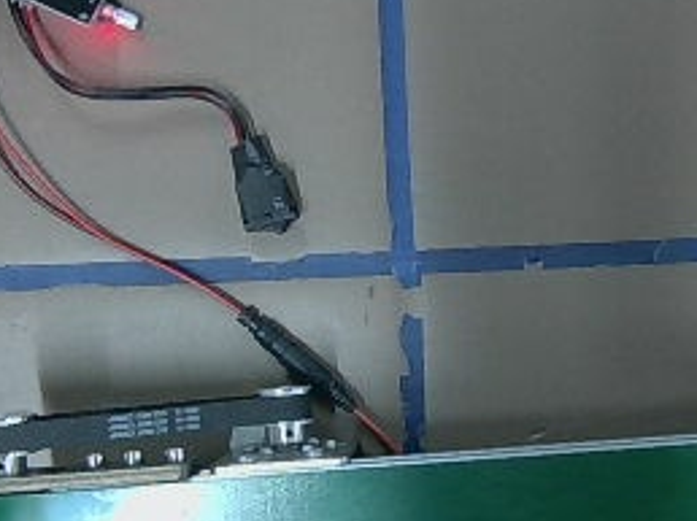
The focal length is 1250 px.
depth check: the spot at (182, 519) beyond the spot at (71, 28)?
Nope
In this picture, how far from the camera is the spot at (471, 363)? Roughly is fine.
514 mm
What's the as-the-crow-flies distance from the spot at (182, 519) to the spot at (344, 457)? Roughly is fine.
61 mm
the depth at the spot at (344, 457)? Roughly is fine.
454 mm
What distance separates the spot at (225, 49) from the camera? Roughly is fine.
519 mm
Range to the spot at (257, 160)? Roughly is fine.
509 mm
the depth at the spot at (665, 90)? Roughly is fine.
511 mm
